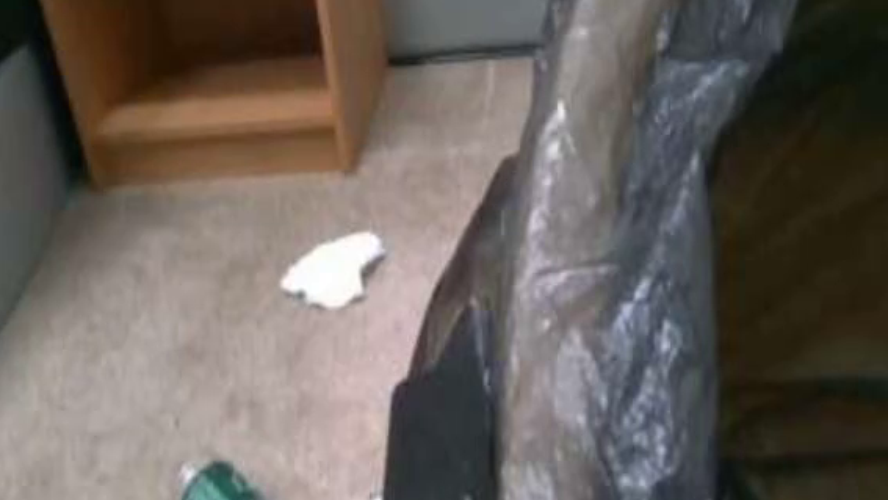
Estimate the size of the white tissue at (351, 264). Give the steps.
True span: about 11.4 cm
Edges: (295, 296), (383, 247)
Span in the image = sqrt((383 - 295)^2 + (296 - 247)^2) = 101 px
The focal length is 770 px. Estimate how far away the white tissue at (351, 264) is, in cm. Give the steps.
Distance from the camera = focal length * true span / span in the image = 770 * 11.4 / 101 = 86.9 cm
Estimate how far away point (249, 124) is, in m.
1.10
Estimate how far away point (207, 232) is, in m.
1.02
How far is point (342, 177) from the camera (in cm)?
109.3
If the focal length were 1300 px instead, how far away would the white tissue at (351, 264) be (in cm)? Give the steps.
Distance from the camera = focal length * true span / span in the image = 1300 * 11.4 / 101 = 146.7 cm
